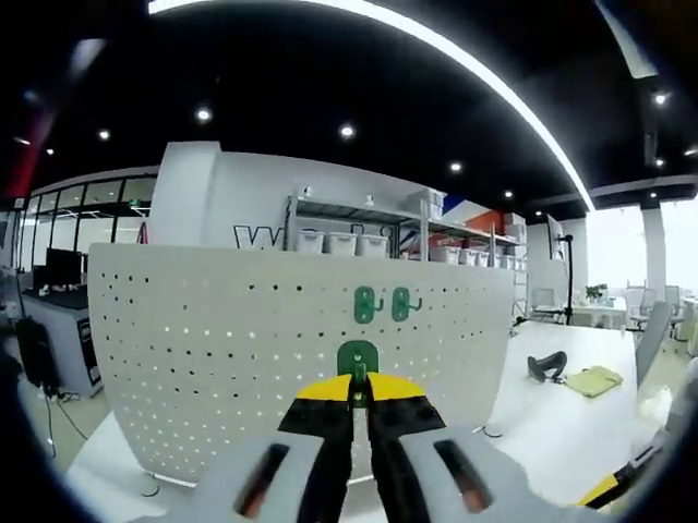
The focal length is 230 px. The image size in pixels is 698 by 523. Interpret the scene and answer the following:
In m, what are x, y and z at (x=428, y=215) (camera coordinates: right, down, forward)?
(0.924, -0.655, 2.755)

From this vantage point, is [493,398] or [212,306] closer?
[212,306]

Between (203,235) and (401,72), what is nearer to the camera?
(401,72)

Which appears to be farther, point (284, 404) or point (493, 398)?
point (493, 398)

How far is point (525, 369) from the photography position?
64.3 cm

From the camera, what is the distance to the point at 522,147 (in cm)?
229.1

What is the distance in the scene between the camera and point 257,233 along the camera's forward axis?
2.456 metres

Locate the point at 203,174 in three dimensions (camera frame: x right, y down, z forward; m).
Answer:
(-1.653, -1.009, 1.974)

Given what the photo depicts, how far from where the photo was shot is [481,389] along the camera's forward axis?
366 millimetres

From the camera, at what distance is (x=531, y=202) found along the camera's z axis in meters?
3.845

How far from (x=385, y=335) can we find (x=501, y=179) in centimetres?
419.3

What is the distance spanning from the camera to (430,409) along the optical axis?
0.216 ft

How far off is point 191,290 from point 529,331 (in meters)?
1.726

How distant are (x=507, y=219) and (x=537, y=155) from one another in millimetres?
2014

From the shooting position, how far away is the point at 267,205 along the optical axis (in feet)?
8.219

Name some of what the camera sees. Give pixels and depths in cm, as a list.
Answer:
- green hook (357, 357): 13.0 cm
- white pegboard (218, 338): 20.7 cm

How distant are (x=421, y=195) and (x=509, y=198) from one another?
8.580 feet

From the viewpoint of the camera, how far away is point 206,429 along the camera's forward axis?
188 mm
